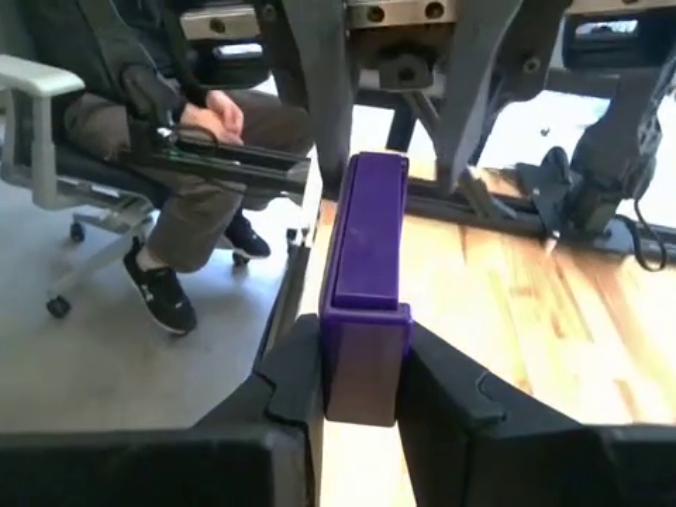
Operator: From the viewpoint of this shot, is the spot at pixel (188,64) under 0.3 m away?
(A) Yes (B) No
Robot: (A)
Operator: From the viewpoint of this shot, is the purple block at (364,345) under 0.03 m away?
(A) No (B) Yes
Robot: (A)
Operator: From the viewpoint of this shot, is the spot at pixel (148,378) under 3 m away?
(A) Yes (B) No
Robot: (A)
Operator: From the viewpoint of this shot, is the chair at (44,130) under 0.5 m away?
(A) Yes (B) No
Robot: (B)
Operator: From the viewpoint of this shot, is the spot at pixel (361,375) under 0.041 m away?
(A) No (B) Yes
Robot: (A)
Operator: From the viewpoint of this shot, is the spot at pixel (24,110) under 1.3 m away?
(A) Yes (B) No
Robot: (A)
